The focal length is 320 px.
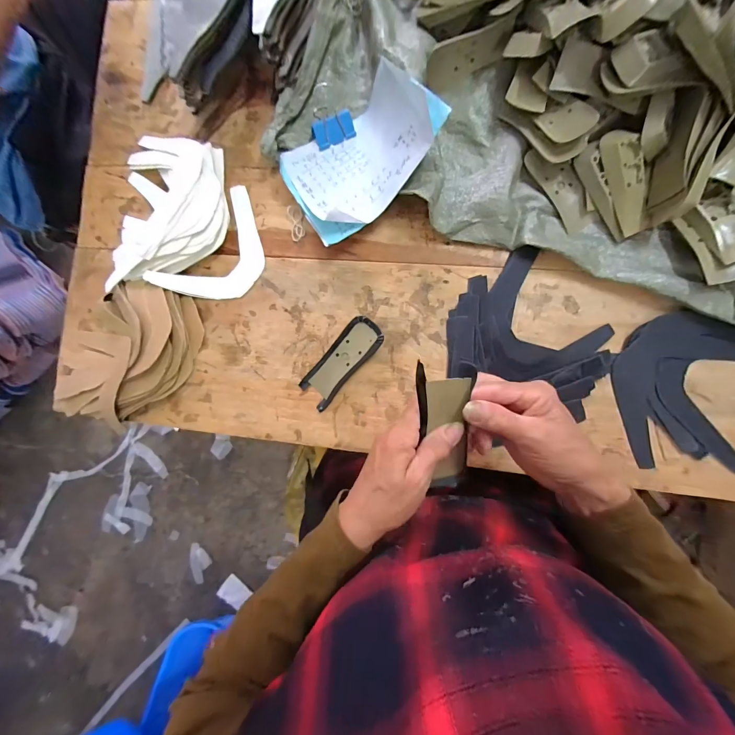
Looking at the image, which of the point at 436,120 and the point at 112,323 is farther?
the point at 112,323

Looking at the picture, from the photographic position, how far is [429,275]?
397 millimetres

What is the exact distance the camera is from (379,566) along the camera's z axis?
0.787 feet

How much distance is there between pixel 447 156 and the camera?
401 mm

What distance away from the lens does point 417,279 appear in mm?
398

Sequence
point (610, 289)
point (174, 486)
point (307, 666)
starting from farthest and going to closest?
1. point (174, 486)
2. point (610, 289)
3. point (307, 666)

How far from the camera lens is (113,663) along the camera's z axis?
1.198 metres

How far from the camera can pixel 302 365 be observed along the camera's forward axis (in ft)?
1.343

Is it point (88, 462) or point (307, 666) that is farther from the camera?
point (88, 462)

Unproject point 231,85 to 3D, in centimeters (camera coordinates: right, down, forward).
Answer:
(-18.8, -39.1, 45.0)

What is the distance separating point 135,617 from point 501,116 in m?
1.788

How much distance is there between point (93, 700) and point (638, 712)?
1.856 m

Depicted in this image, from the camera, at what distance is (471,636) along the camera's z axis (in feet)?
0.561

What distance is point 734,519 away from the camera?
84.7cm

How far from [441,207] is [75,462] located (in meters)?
1.612

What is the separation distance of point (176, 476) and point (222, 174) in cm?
111.6

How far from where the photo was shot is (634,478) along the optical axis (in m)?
0.350

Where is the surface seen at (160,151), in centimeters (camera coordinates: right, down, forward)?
(-27.8, -29.1, 43.6)

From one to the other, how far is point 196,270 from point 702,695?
22.15 inches

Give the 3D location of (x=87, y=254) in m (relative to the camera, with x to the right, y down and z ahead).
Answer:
(-0.397, -0.160, 0.460)

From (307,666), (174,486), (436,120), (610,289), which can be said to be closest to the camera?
(307,666)

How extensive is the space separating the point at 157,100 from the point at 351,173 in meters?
0.317

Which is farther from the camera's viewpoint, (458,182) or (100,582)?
(100,582)
